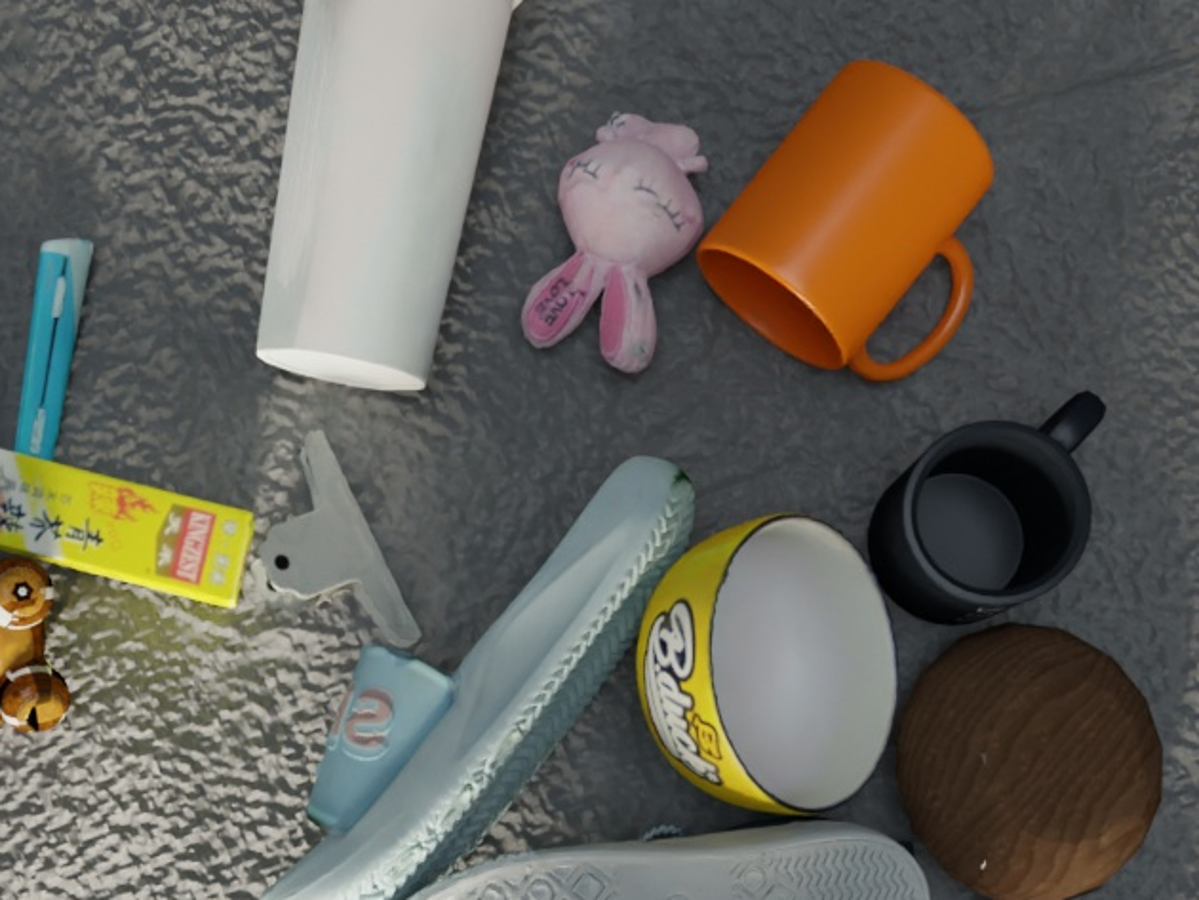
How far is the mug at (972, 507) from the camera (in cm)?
70.1
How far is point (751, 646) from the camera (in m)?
0.664
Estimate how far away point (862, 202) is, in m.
0.680
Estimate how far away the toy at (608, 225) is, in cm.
73.3
